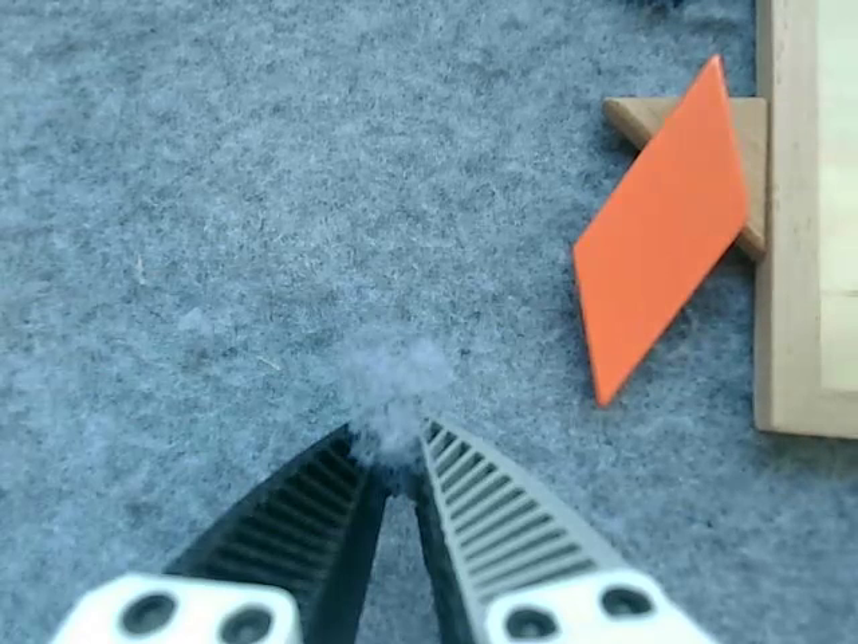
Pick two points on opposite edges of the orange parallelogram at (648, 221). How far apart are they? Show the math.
True size ≈ 2.3 cm
Edge pixels: (611, 194), (710, 268)
Apparent size = √((710 - 611)² + (268 - 194)²) = 124 px
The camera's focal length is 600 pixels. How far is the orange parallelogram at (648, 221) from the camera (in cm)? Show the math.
Distance = focal length · true size / apparent size = 600 · 2.3 / 124 = 11.1 cm
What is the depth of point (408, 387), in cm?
12.7
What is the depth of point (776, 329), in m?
0.118
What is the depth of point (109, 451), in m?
0.133
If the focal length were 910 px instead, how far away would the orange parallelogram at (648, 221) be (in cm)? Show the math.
Distance = focal length · true size / apparent size = 910 · 2.3 / 124 = 16.9 cm
